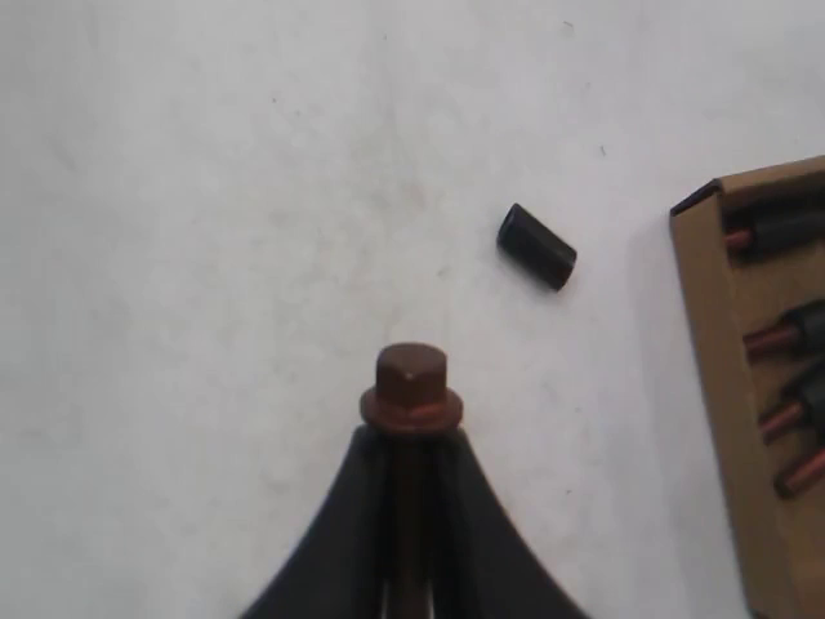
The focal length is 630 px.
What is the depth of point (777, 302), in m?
0.28
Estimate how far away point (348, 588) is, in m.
0.07
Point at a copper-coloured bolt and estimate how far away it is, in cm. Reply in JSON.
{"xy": [409, 384], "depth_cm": 10.1}
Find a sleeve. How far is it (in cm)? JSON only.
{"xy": [536, 246], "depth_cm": 25.8}
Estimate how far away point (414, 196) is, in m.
0.27
